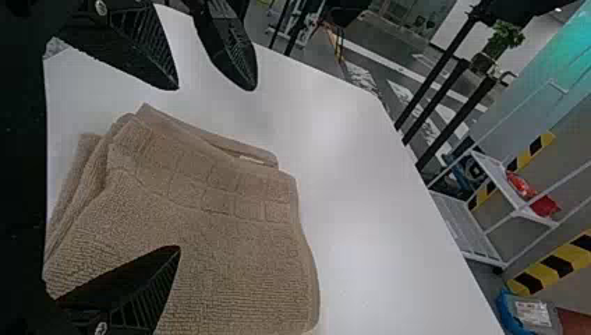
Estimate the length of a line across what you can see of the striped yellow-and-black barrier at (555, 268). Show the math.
Actual size ≈ 13.0 cm
Endpoints: (548, 257), (561, 278)
Size in the image = √((561 - 548)² + (278 - 257)²) = 25 px
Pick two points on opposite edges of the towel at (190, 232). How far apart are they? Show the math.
Actual size ≈ 21.3 cm
Endpoints: (62, 187), (315, 276)
Size in the image = √((315 - 62)² + (276 - 187)²) = 268 px
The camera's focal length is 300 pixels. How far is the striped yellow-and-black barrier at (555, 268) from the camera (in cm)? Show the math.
Distance = focal length × actual size / size in the image = 300 × 13.0 / 25 = 156.0 cm
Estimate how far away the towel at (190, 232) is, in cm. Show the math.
Distance = focal length × actual size / size in the image = 300 × 21.3 / 268 = 23.8 cm
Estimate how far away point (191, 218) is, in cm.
25.3
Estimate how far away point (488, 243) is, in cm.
196.6
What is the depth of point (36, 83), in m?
0.098
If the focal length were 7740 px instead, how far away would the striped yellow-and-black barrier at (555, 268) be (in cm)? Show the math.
Distance = focal length × actual size / size in the image = 7740 × 13.0 / 25 = 4024.8 cm
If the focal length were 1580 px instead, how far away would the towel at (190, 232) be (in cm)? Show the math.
Distance = focal length × actual size / size in the image = 1580 × 21.3 / 268 = 125.6 cm
